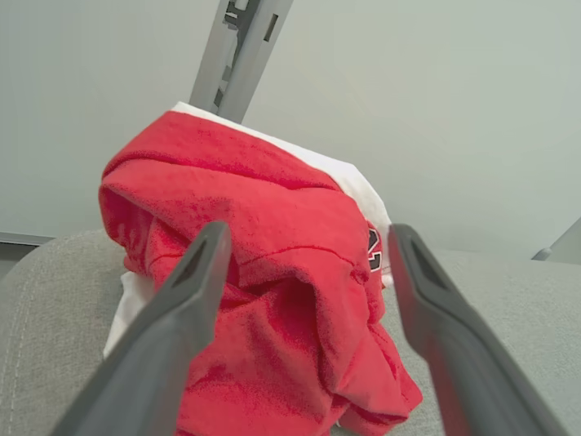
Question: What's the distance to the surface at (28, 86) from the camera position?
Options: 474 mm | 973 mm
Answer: 474 mm

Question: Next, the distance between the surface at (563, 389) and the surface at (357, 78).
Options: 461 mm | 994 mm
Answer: 461 mm

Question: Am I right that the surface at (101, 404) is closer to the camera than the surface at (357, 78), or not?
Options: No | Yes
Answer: Yes

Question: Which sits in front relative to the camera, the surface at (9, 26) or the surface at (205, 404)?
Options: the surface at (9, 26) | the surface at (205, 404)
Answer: the surface at (205, 404)

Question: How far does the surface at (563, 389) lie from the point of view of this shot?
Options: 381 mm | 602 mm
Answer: 381 mm

